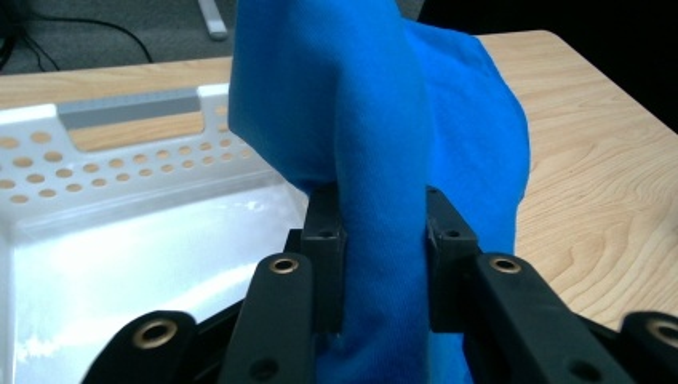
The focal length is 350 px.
proximity winner the spot at pixel [592, 173] vs the white basket at [98, 240]: The white basket at [98, 240]
estimated depth of the spot at pixel [486, 266]: 7.1 centimeters
the spot at pixel [275, 143] distance from viewpoint: 11.7 centimeters
